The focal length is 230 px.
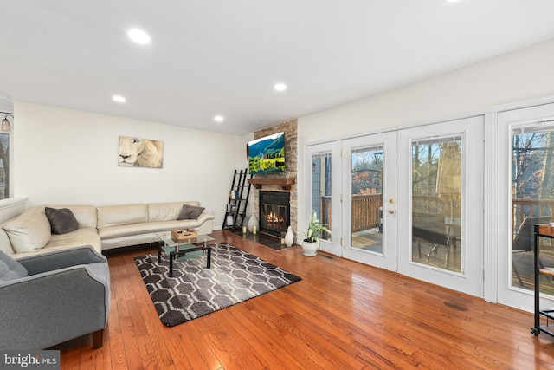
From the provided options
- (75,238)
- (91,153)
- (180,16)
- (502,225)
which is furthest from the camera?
(91,153)

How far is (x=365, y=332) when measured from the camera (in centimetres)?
191

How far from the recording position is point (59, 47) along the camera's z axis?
224 cm

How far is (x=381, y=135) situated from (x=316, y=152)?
1.25 m

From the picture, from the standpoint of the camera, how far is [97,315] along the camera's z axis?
165cm

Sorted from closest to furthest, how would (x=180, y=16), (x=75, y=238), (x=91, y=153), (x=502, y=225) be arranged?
(x=180, y=16) < (x=502, y=225) < (x=75, y=238) < (x=91, y=153)

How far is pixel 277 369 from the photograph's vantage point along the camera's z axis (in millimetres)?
1529

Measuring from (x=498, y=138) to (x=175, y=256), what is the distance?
414cm

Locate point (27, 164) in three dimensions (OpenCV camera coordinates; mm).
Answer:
(-4276, -356, 3855)

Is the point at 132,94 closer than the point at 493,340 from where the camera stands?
No

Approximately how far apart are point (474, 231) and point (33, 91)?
20.4ft

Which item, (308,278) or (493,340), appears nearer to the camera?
(493,340)

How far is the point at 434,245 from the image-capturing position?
9.36ft

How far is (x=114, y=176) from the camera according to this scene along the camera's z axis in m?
4.65

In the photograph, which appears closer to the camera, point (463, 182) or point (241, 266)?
point (463, 182)

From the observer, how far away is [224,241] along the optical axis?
15.9 ft

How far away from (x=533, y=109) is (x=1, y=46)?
521cm

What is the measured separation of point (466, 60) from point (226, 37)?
253 centimetres

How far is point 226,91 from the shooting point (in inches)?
130

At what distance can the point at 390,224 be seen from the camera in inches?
127

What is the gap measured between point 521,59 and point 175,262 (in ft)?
15.9

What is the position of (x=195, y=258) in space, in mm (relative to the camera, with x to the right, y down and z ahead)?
(-1276, 1147, 3512)

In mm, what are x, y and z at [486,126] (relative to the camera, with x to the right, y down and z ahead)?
(2236, -627, 2398)
